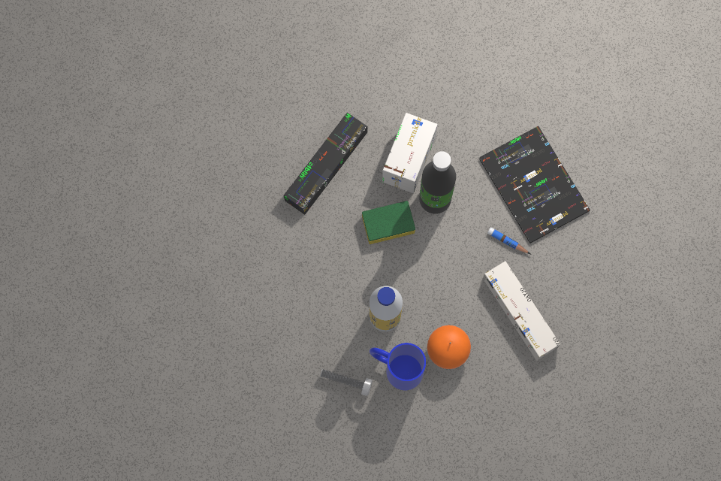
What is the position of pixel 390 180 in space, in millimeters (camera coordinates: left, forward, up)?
(-55, 2401, 110)

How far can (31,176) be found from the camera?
2436 mm

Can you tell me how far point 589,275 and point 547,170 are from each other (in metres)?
0.209

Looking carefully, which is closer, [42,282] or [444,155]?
[444,155]

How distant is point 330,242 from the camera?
2.401m

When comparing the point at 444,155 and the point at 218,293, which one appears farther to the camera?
the point at 218,293

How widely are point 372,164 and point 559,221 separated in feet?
1.187

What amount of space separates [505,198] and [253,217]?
1.535 ft

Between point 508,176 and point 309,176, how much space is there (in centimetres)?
36.8

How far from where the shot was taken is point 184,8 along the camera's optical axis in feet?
8.264

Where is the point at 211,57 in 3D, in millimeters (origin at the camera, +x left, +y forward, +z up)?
(285, 2493, 350)

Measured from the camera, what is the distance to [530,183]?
2.417 m

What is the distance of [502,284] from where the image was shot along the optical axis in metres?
2.338

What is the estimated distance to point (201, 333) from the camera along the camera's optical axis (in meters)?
2.360

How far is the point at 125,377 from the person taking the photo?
2341 mm

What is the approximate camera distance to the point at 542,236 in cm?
240.0

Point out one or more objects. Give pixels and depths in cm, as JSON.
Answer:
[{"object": "mug", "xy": [402, 364], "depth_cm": 233.9}, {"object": "bottle", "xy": [437, 184], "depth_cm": 226.1}]
